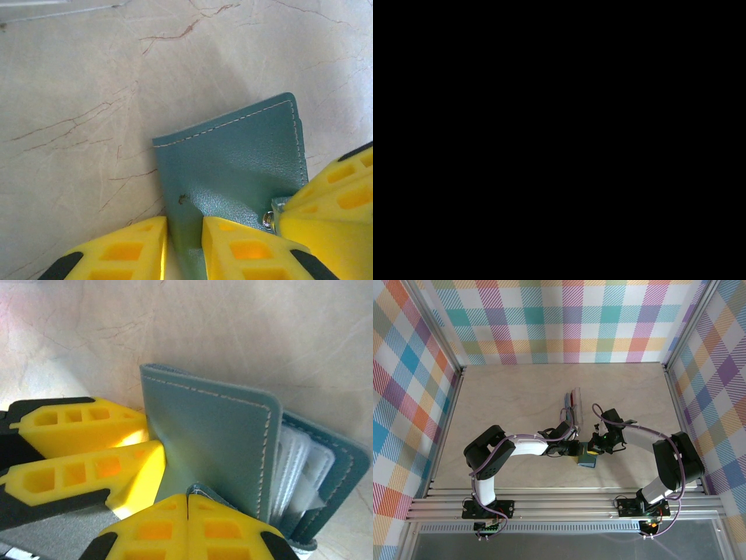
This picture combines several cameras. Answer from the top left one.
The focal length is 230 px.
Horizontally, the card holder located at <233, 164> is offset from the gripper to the right.
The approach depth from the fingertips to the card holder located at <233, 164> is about 0.5 in.
